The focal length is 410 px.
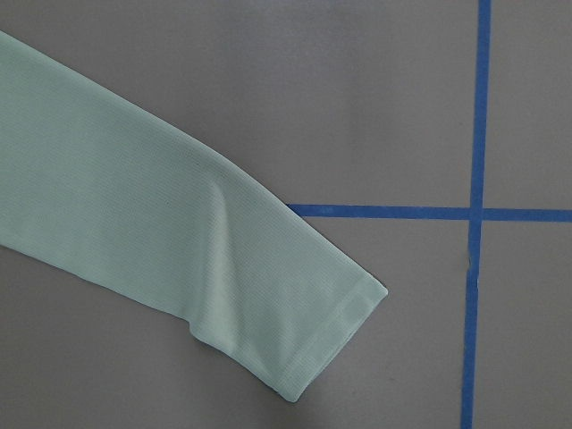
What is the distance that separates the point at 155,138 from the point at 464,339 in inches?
11.91

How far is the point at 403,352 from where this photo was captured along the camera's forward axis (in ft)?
1.12

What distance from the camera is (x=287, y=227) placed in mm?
338

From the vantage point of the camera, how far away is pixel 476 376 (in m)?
0.34

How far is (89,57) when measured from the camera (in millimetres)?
335

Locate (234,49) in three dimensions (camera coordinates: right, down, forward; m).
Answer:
(-0.042, -0.132, 0.332)

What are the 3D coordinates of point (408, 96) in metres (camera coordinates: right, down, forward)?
(0.098, -0.094, 0.331)

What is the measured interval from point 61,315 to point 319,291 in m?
0.22

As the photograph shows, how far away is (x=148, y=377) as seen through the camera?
0.35 m

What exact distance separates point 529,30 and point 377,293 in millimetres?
242

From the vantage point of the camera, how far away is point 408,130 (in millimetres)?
333

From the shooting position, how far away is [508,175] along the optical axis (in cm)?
33.3

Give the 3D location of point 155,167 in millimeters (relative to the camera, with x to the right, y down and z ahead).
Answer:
(-108, -37, 338)

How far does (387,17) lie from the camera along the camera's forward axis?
0.33 meters

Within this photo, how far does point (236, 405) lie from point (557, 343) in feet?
0.89

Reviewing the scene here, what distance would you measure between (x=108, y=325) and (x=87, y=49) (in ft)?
0.75

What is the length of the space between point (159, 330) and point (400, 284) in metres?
0.20

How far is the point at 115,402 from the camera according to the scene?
13.72 inches
